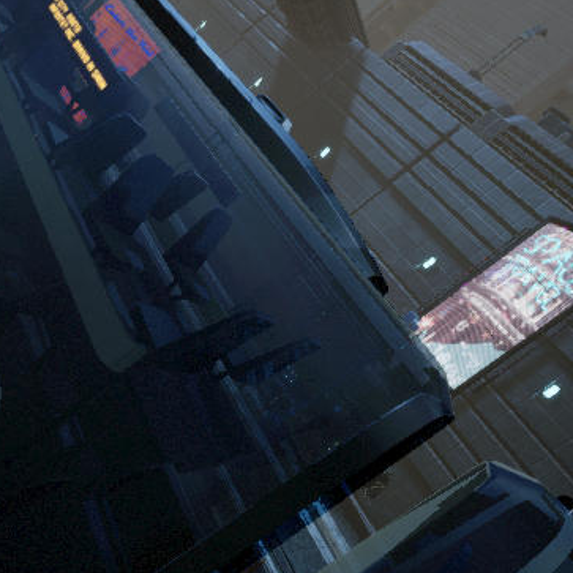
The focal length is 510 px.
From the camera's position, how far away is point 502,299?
63.2ft

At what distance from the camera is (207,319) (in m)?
5.35

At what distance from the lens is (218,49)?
25.9m

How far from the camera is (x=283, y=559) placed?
455 inches

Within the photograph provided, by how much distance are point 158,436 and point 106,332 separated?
0.74 metres

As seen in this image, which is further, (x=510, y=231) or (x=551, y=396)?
(x=510, y=231)

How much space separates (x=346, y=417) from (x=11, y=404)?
1502 cm

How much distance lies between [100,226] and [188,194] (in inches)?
69.9

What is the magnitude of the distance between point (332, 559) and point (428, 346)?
811 centimetres

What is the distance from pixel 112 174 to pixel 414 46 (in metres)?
14.8

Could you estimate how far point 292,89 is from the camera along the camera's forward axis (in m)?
23.8

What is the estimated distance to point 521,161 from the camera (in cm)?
2028

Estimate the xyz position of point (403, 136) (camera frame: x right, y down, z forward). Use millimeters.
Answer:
(4858, -6425, 21481)

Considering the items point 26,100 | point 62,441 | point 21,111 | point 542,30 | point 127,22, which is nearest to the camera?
point 21,111

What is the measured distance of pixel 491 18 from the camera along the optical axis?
33.0 m

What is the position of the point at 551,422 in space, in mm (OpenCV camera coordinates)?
(8121, 4041, 17936)

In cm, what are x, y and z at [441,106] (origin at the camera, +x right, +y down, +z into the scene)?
(645, -768, 2147)

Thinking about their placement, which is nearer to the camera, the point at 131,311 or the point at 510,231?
the point at 131,311

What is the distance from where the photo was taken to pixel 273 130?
4036 mm

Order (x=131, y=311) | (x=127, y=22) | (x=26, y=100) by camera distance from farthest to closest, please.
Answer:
(x=127, y=22)
(x=26, y=100)
(x=131, y=311)

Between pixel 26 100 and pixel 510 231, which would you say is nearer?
pixel 26 100

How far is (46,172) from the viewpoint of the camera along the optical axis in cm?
361

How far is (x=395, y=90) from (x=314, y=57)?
4.56m
